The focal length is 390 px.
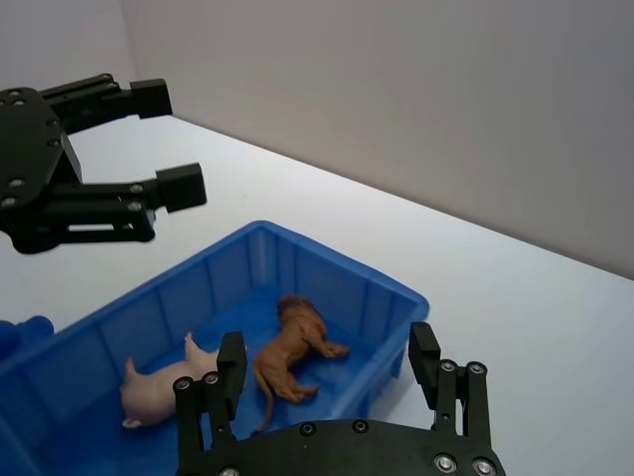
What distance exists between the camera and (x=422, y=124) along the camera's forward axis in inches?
19.30

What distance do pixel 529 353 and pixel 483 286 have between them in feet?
0.277

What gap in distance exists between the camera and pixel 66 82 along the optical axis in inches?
27.71

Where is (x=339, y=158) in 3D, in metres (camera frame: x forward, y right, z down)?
(0.590, 0.034, -0.120)

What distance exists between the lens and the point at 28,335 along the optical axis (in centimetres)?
30.3

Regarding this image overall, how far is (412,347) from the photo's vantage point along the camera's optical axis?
168 mm

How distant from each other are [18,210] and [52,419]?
0.189m

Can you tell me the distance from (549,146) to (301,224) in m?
0.290

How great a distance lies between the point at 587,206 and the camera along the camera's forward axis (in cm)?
42.1

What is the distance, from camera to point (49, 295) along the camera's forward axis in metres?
0.380

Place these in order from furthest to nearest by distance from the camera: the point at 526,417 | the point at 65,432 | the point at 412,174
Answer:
the point at 412,174, the point at 526,417, the point at 65,432

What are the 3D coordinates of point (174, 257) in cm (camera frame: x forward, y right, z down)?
(43.1, -15.7, 2.2)

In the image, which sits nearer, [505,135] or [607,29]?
[607,29]

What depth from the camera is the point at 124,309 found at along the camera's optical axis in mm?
278

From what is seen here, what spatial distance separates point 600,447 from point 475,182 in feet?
0.988

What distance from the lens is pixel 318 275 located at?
1.116 ft

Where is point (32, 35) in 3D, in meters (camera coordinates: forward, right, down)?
(0.641, -0.469, -0.334)

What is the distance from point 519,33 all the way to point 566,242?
0.773 ft

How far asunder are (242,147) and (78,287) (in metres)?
0.363

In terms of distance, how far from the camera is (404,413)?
290mm

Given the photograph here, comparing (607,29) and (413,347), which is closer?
(413,347)

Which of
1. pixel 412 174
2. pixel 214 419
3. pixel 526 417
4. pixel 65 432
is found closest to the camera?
pixel 214 419

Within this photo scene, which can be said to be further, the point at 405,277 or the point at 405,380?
the point at 405,277
